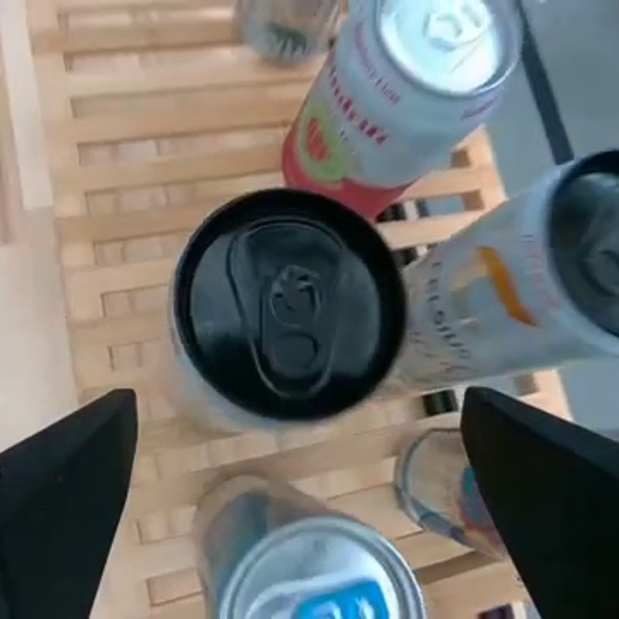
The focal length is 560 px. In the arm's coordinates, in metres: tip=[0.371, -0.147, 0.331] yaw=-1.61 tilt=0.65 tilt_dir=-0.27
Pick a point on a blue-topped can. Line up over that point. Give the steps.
Blue-topped can: pixel (301, 576)
Where the gripper would land: (293, 412)
Error right in the image ≈ 0.007 m
Error up in the image ≈ -0.038 m
Image right, in the arm's axes = (cos(yaw), sin(yaw)) = (cos(-1.61), sin(-1.61)) = (-0.039, -0.999)
Image up, in the arm's axes = (-sin(yaw), cos(yaw)) = (0.999, -0.039)
Move = error right × image right + error up × image up = 0.007 × (-0.039, -0.999) + (-0.038) × (0.999, -0.039) = (-0.038, -0.006) m
New position = tip + move = (0.371, -0.147) + (-0.038, -0.006) = (0.333, -0.153) m
Length of the move = √((-0.038)² + (-0.006)²) = 0.038 m
Lined up before the move (within 0.02 m)? 0.038 ≥ 0.02, so no
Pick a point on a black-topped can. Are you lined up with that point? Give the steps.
Black-topped can: pixel (291, 327)
Where the gripper would land: (293, 412)
Error right in the image ≈ -0.001 m
Error up in the image ≈ 0.019 m
Image right, in the arm's axes = (cos(yaw), sin(yaw)) = (cos(-1.61), sin(-1.61)) = (-0.039, -0.999)
Image up, in the arm's axes = (-sin(yaw), cos(yaw)) = (0.999, -0.039)
Move = error right × image right + error up × image up = -0.001 × (-0.039, -0.999) + 0.019 × (0.999, -0.039) = (0.019, 0.000) m
New position = tip + move = (0.371, -0.147) + (0.019, 0.000) = (0.390, -0.147) m
Length of the move = √(0.019² + 0.000²) = 0.019 m
Lined up (within 0.02 m)? 0.019 < 0.02, so yes
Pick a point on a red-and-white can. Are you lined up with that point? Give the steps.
Red-and-white can: pixel (411, 74)
Where the gripper would land: (293, 412)
Error right in the image ≈ 0.050 m
Error up in the image ≈ 0.117 m
Image right, in the arm's axes = (cos(yaw), sin(yaw)) = (cos(-1.61), sin(-1.61)) = (-0.039, -0.999)
Image up, in the arm's axes = (-sin(yaw), cos(yaw)) = (0.999, -0.039)
Move = error right × image right + error up × image up = 0.050 × (-0.039, -0.999) + 0.117 × (0.999, -0.039) = (0.115, -0.055) m
New position = tip + move = (0.371, -0.147) + (0.115, -0.055) = (0.486, -0.202) m
Length of the move = √(0.115² + (-0.055)²) = 0.127 m
Lined up (within 0.02 m)? 0.127 ≥ 0.02, so no
